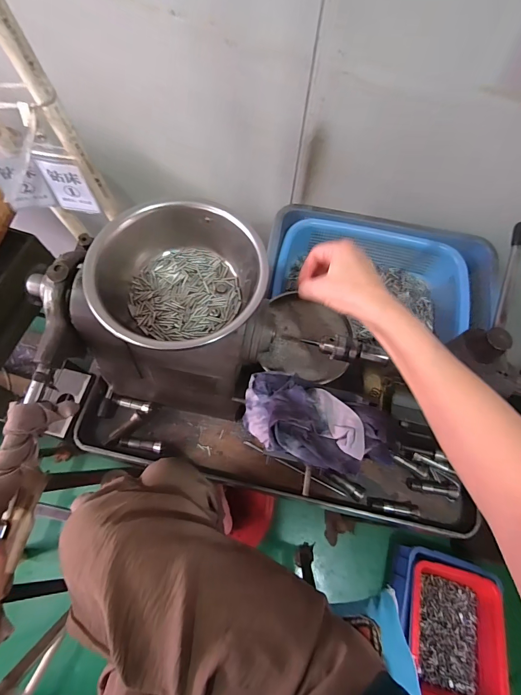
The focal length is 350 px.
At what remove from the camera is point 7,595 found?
0.55m

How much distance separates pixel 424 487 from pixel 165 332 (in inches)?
20.33

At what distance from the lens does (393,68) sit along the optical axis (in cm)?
66.9

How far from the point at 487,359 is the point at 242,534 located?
68.2cm

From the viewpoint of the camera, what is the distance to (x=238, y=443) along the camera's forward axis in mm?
625

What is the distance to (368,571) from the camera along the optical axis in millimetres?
1127

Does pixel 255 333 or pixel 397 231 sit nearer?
pixel 255 333

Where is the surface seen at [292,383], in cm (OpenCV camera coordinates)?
(4.0, 4.5, 43.2)

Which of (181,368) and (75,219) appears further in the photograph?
(75,219)

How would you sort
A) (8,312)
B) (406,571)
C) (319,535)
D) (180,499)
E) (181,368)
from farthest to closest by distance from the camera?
1. (319,535)
2. (406,571)
3. (8,312)
4. (181,368)
5. (180,499)

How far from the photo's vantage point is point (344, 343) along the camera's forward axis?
1.449ft

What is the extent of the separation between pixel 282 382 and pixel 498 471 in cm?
23.4

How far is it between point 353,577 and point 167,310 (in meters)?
1.14

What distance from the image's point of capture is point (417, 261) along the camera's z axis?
711 millimetres

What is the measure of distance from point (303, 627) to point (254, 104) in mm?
796

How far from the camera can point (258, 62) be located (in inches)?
22.97

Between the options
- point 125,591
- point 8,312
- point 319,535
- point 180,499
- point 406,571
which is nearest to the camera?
point 125,591

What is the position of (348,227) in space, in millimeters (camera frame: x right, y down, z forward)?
(167, -228, 665)

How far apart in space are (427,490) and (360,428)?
0.31 m

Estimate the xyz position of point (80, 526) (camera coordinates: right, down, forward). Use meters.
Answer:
(-0.187, 0.186, 0.363)

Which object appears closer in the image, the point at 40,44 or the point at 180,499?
the point at 180,499

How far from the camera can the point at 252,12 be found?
0.53 metres

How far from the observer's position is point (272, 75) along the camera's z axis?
1.948 feet
